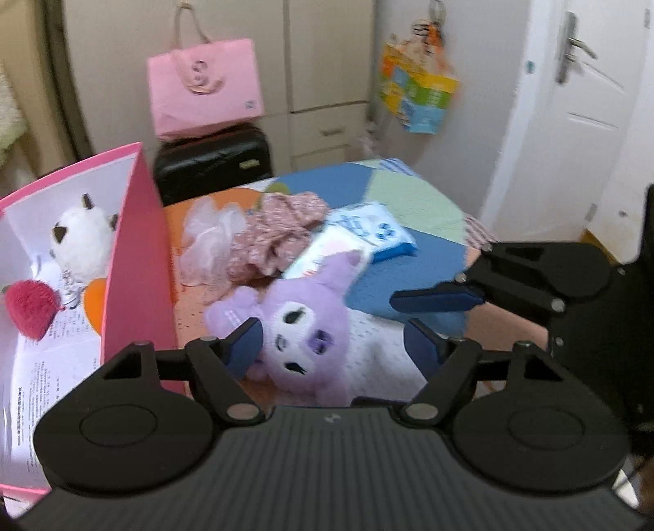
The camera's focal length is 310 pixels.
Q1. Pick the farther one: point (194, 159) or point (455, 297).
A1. Point (194, 159).

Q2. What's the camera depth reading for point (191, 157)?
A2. 73.8 centimeters.

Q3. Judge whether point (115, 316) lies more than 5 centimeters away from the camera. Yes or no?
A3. Yes.

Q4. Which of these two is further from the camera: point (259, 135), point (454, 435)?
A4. Point (259, 135).

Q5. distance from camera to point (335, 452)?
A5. 4.8 centimeters.

